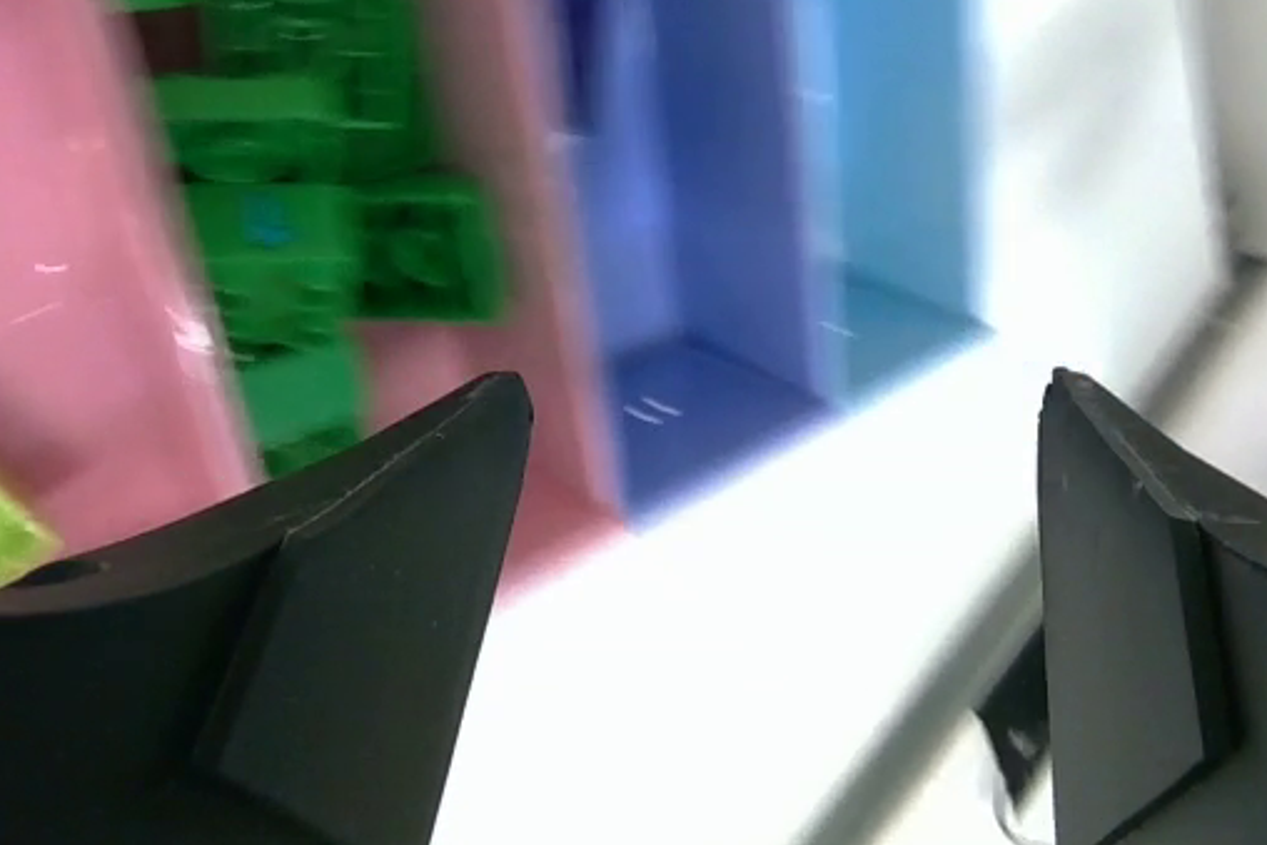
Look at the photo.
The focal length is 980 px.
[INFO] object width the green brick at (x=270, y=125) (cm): 2
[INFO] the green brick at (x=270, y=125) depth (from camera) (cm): 20
